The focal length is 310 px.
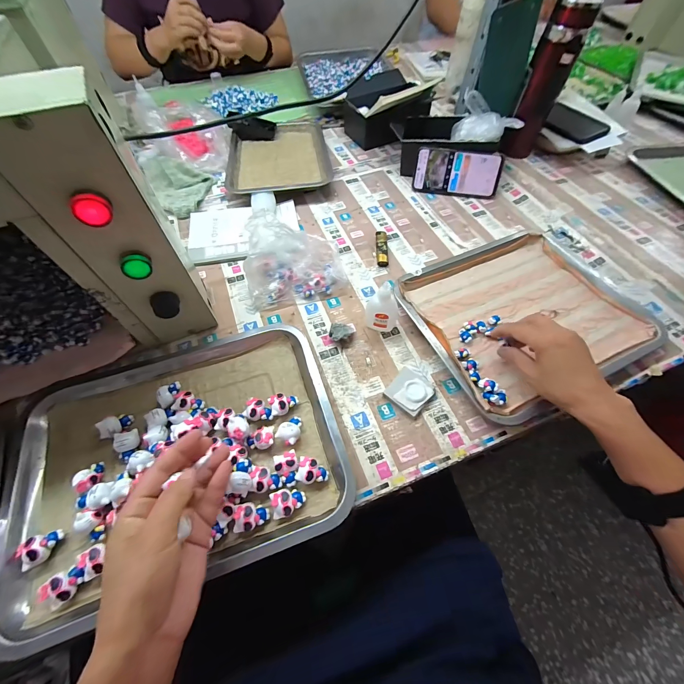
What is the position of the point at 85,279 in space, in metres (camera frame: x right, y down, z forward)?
(-0.270, -0.066, 0.324)

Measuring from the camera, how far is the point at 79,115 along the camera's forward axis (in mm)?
226

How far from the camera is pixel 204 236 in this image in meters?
0.549

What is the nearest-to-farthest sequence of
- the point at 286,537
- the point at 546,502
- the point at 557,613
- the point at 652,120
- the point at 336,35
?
the point at 286,537
the point at 652,120
the point at 557,613
the point at 546,502
the point at 336,35

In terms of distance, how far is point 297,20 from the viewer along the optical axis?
1639 mm

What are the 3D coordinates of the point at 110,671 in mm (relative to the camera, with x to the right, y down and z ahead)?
(-140, 199, 186)

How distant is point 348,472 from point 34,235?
37.1 cm

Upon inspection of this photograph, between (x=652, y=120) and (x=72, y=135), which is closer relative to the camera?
(x=72, y=135)

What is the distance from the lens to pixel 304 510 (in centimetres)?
32.5

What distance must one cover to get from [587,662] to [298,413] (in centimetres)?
102.5

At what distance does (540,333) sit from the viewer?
353 millimetres

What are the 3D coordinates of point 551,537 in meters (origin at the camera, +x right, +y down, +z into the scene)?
(0.607, 0.565, 0.891)

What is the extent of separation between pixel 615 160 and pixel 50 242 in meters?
0.944

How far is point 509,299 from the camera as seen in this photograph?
0.486 metres

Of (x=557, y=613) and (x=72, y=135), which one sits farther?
(x=557, y=613)

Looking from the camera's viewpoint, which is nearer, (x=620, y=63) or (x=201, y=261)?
(x=201, y=261)

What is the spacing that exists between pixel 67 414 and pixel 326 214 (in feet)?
1.658

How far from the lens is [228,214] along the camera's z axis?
58.9cm

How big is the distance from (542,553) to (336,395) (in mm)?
915

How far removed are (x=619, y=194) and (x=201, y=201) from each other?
79.9 centimetres

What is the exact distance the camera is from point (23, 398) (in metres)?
0.400

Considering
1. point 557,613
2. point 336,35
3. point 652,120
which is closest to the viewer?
point 652,120

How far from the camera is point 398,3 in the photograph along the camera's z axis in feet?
5.118
